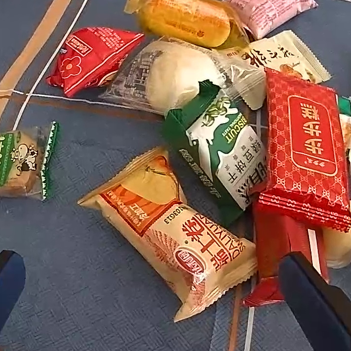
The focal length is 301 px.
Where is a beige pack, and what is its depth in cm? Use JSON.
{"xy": [180, 238], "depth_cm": 12.1}
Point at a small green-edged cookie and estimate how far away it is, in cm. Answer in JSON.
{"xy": [12, 162], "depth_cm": 18.2}
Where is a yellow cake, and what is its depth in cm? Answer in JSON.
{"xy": [185, 15], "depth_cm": 19.7}
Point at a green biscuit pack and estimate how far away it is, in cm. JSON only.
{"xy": [212, 150], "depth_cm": 13.9}
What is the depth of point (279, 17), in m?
0.237
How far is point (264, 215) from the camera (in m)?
0.133
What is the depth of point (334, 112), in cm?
15.3
